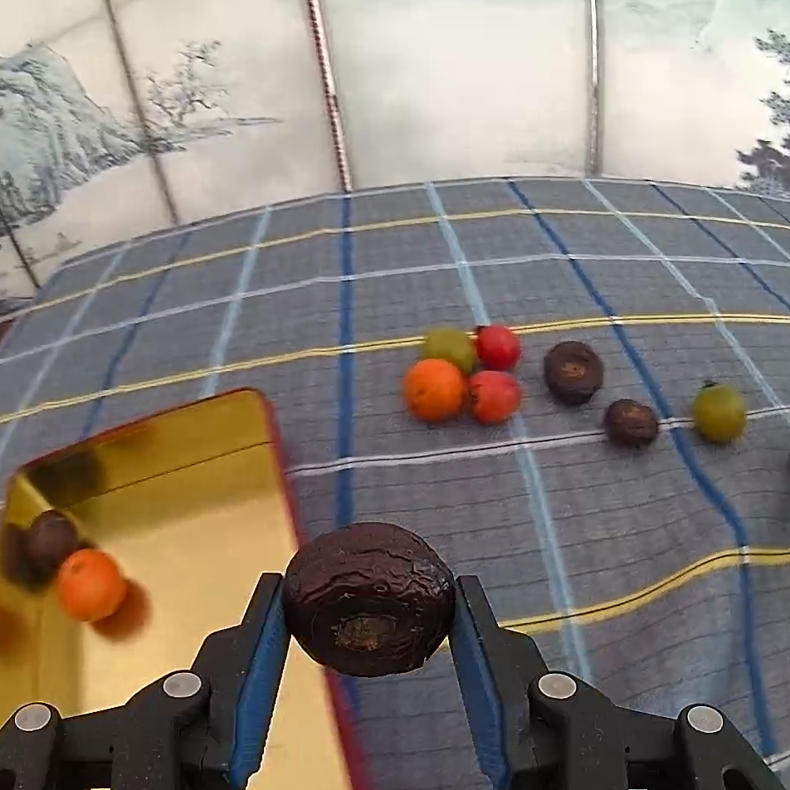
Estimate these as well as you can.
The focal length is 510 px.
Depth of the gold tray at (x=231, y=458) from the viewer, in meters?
0.313 meters

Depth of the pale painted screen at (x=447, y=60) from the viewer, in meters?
0.694 meters

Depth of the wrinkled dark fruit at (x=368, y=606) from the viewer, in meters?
0.102 meters

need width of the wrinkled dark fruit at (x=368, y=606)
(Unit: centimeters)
3.7 centimeters

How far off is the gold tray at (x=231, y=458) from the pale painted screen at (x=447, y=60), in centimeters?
82.6 centimeters

